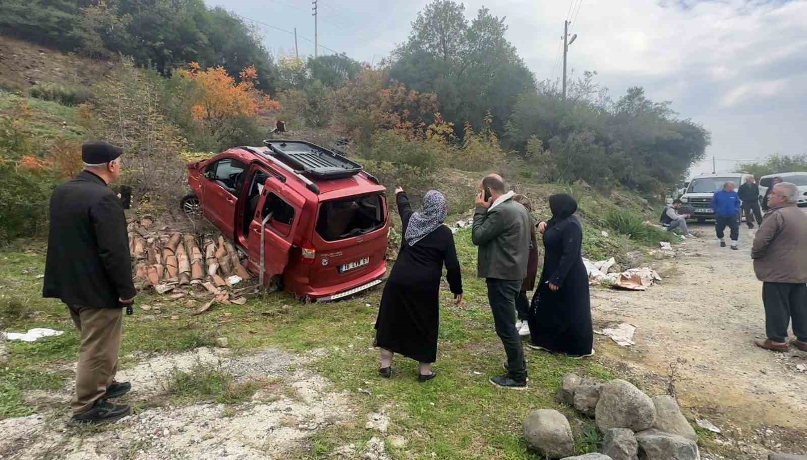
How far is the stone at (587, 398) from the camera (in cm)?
341.2
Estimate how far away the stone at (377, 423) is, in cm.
321.3
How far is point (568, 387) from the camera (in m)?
3.617
